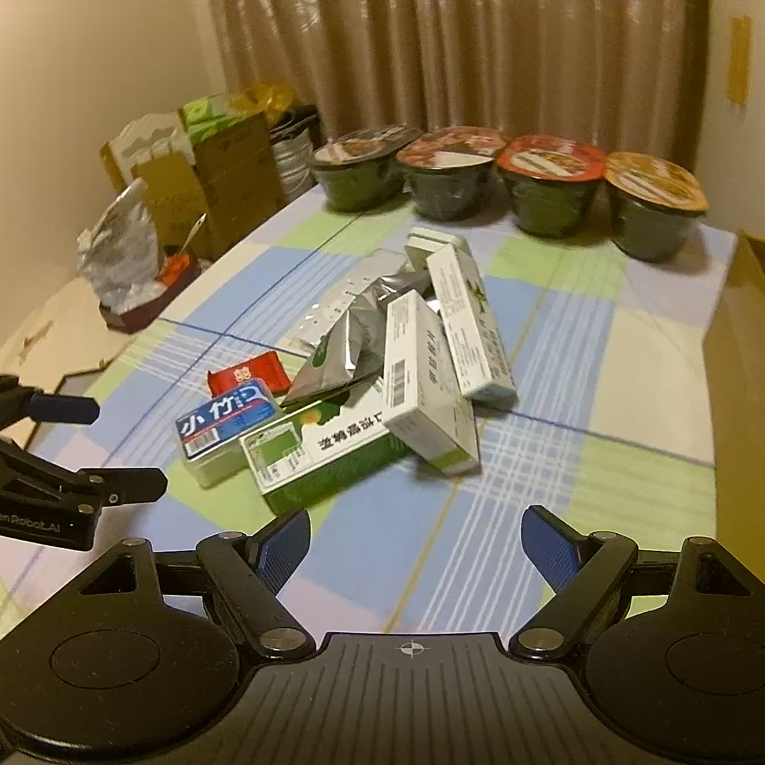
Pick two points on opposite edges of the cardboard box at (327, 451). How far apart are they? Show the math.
Actual size ≈ 6.3 cm
Edge pixels: (306, 406), (345, 486)
Apparent size = √((345 − 306)² + (486 − 406)²) = 89 px
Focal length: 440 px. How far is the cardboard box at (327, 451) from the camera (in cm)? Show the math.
Distance from the camera = focal length × actual size ÷ apparent size = 440 × 6.3 ÷ 89 = 31.1 cm
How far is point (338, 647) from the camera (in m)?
0.057
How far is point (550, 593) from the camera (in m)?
0.233
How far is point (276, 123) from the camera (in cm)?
123.3
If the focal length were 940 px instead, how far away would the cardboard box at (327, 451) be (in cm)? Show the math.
Distance from the camera = focal length × actual size ÷ apparent size = 940 × 6.3 ÷ 89 = 66.5 cm
